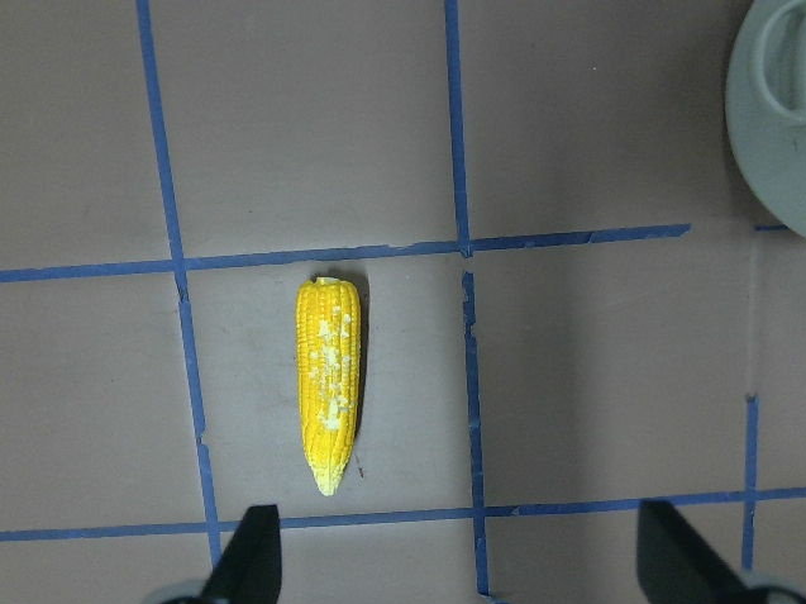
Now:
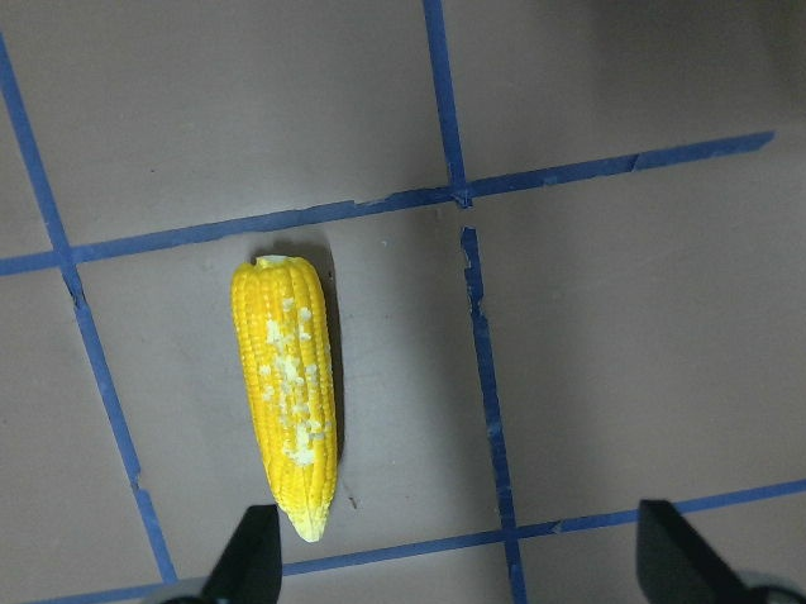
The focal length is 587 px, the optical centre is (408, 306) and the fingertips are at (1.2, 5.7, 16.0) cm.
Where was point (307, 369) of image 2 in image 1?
[343, 358]
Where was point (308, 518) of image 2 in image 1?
[327, 473]
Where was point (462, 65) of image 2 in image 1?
[473, 159]
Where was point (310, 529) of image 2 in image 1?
[328, 484]
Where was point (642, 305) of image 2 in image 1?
[590, 342]
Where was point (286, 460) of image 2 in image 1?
[319, 424]
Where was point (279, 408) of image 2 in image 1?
[319, 384]
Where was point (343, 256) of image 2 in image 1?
[377, 283]
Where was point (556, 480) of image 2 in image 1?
[518, 472]
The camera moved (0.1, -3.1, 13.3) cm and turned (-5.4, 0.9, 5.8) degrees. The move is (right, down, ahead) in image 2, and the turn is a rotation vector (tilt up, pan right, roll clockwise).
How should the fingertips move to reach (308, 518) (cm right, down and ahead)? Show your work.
In image 1: (327, 473)
Lens distortion: small
With the camera's turn undone = (327, 473) rotated by (5.4, -0.9, -5.8) degrees = (334, 423)
Parallax in y = 423 − 518 = -95 px
Pixels from centre = 423 − 306 = 117 px
Depth = (focal length × move down − pixels from centre × move ahead) ÷ parallax = (587 × (-3.1) − 117 × 13.3) ÷ (-95) = (-1819.7 − 1556.1) ÷ (-95) = -3375.8 ÷ (-95) = 35.5 cm
Right of the camera = (x − centre x) × depth ÷ focal length = (308 − 408) × 35.5 ÷ 587 = -6.0 cm
Down from the camera = (y − centre y) × depth ÷ focal length = (518 − 306) × 35.5 ÷ 587 = 12.8 cm
From the fingertips = (right, down, depth) − fingertips = (-6.0, 12.8, 35.5) − (1.2, 5.7, 16.0) = (-7.2, 7.1, 19.5) cm
Between the fingers? no
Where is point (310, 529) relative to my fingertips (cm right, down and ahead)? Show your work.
In image 1: (328, 484)
Lens distortion: small
With the camera's turn undone = (328, 484) rotated by (5.4, -0.9, -5.8) degrees = (336, 433)
Parallax in y = 433 − 529 = -96 px
Pixels from centre = 433 − 306 = 127 px
Depth = (focal length × move down − pixels from centre × move ahead) ÷ parallax = (587 × (-3.1) − 127 × 13.3) ÷ (-96) = (-1819.7 − 1689.1) ÷ (-96) = -3508.8 ÷ (-96) = 36.6 cm
Right of the camera = (x − centre x) × depth ÷ focal length = (310 − 408) × 36.6 ÷ 587 = -6.1 cm
Down from the camera = (y − centre y) × depth ÷ focal length = (529 − 306) × 36.6 ÷ 587 = 13.9 cm
From the fingertips = (right, down, depth) − fingertips = (-6.1, 13.9, 36.6) − (1.2, 5.7, 16.0) = (-7.3, 8.2, 20.6) cm
Between the fingers? no
